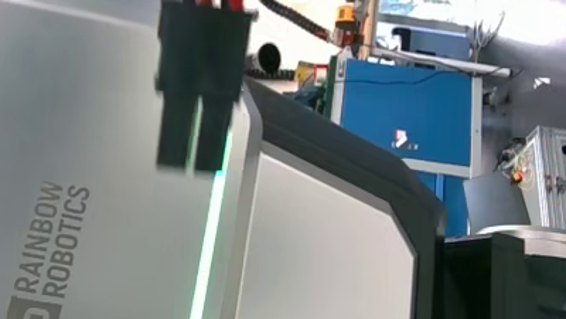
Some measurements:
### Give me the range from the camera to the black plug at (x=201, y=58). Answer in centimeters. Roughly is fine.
8 centimeters

